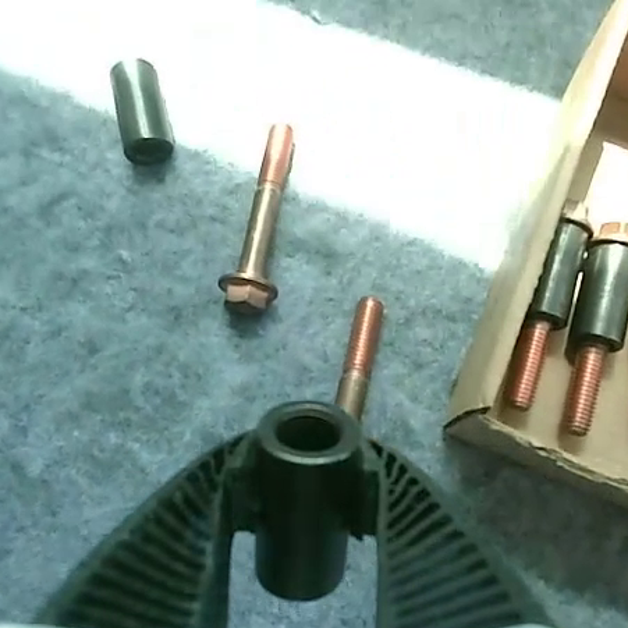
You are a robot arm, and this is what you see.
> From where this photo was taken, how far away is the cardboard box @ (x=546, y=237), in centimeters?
The depth is 18.0 centimeters.
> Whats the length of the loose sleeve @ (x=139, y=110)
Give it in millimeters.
Estimated 38 millimeters.
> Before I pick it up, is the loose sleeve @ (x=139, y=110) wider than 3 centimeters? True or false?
False.
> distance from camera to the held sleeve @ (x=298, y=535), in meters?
It's roughly 0.118 meters from the lens.
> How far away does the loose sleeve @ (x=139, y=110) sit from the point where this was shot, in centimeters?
Looks like 22.4 centimeters.
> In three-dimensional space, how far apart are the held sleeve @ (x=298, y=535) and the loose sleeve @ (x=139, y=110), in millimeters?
Roughly 170 millimeters in a straight line.
